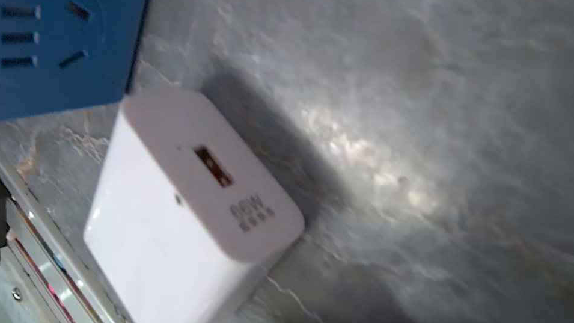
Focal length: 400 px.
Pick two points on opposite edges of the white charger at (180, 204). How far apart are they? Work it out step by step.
Real size ≈ 5.2 cm
Endpoints: (102, 269), (248, 148)
Size in pixels = √((248 − 102)² + (269 − 148)²) = 190 px
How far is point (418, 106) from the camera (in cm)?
7.6
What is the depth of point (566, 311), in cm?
7.0
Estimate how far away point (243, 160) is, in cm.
10.0
